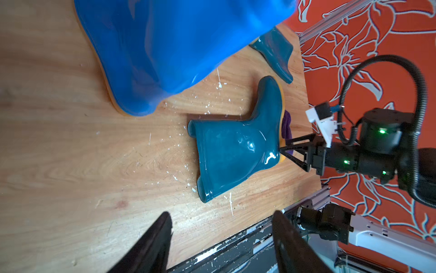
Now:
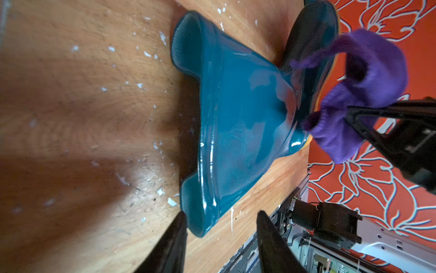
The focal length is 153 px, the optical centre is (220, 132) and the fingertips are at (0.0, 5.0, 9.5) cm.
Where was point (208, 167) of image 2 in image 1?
[204, 172]
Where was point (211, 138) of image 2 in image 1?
[204, 159]
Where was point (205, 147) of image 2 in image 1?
[201, 163]
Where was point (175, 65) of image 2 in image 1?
[189, 135]
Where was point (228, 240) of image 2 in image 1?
[231, 221]
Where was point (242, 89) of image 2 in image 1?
[218, 137]
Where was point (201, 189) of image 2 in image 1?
[203, 183]
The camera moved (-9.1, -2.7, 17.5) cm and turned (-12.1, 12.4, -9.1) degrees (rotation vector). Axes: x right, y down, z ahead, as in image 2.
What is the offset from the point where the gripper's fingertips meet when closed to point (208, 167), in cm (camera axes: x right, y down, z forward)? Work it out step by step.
Same point in image 1: (204, 172)
Lens distortion: small
With the camera's turn undone = (204, 172) rotated by (12.1, -12.4, 9.1) degrees = (166, 134)
Disparity in x = 166 − 208 = -42 px
Pixels from centre = 166 − 220 = -54 px
Depth = (focal length × move right − pixels from centre × move ahead) ÷ disparity = (153 × (-9.1) − (-54) × 17.5) ÷ (-42) = (-1392.3 − (-945)) ÷ (-42) = -447.3 ÷ (-42) = 10.7 cm
Right of the camera = (x − centre x) × depth ÷ focal length = (208 − 220) × 10.7 ÷ 153 = -0.8 cm
Down from the camera = (y − centre y) × depth ÷ focal length = (167 − 132) × 10.7 ÷ 153 = 2.4 cm
From the fingertips = (right, down, depth) − fingertips = (-0.8, 2.4, 10.7) − (0.0, 5.0, 9.5) = (-0.8, -2.6, 1.2) cm
Is that point where the fingertips would close? no
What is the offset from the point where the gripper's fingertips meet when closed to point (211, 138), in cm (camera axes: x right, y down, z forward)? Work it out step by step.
Same point in image 1: (204, 159)
Lens distortion: small
With the camera's turn undone = (204, 159) rotated by (12.1, -12.4, 9.1) degrees = (168, 121)
Disparity in x = 168 − 211 = -43 px
Pixels from centre = 168 − 220 = -52 px
Depth = (focal length × move right − pixels from centre × move ahead) ÷ disparity = (153 × (-9.1) − (-52) × 17.5) ÷ (-43) = (-1392.3 − (-910)) ÷ (-43) = -482.3 ÷ (-43) = 11.2 cm
Right of the camera = (x − centre x) × depth ÷ focal length = (211 − 220) × 11.2 ÷ 153 = -0.7 cm
Down from the camera = (y − centre y) × depth ÷ focal length = (138 − 132) × 11.2 ÷ 153 = 0.4 cm
From the fingertips = (right, down, depth) − fingertips = (-0.7, 0.4, 11.2) − (0.0, 5.0, 9.5) = (-0.7, -4.6, 1.7) cm
Is that point where the fingertips would close? no
